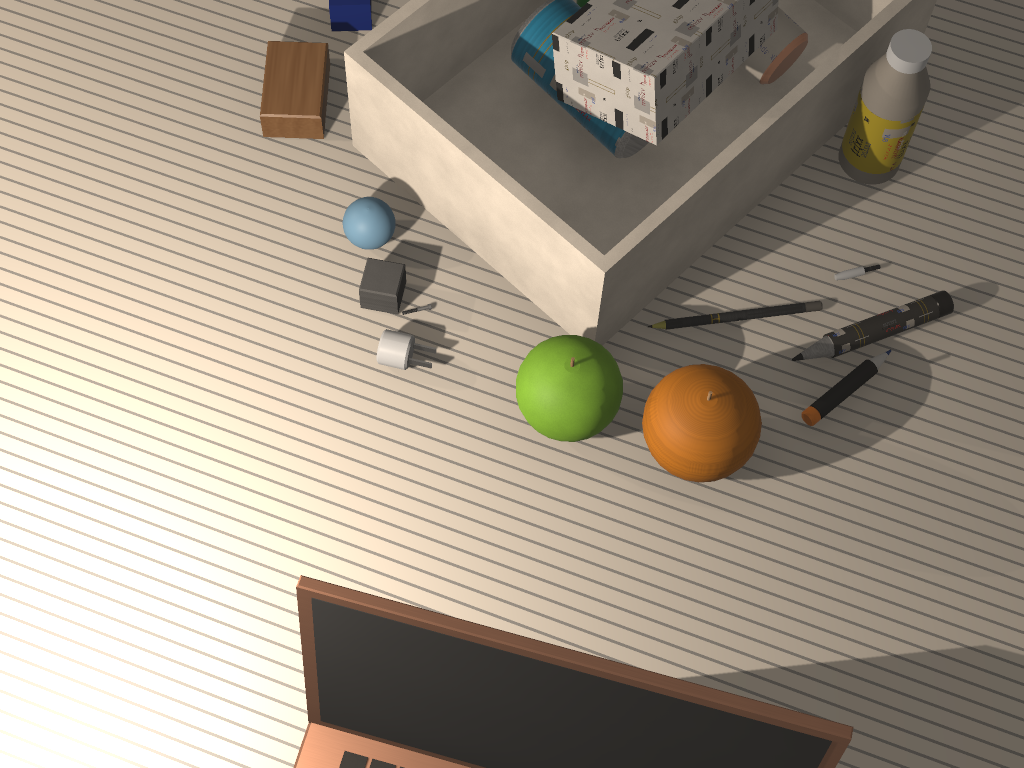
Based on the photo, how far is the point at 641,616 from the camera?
1.20 meters

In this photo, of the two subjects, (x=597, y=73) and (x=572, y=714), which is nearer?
(x=572, y=714)

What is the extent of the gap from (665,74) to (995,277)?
31.2 centimetres

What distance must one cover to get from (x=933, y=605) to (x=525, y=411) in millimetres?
314

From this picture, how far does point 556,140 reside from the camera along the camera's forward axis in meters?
1.38

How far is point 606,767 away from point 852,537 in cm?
27.1

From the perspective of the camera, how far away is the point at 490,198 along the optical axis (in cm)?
124.5

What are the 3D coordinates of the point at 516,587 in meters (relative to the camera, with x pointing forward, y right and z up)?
(1.211, 0.003, -0.141)

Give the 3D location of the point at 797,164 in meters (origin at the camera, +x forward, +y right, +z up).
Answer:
(1.365, 0.223, 0.172)

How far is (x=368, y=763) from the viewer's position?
1.14 m

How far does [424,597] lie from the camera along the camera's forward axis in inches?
47.48

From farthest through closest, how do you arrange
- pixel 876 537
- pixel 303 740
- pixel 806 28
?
pixel 806 28 > pixel 876 537 > pixel 303 740

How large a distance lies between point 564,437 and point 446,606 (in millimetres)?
144

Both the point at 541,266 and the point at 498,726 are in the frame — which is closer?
the point at 498,726

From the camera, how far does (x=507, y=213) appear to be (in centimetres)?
124.1

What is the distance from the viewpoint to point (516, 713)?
105.1cm

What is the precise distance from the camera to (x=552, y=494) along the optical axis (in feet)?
4.08
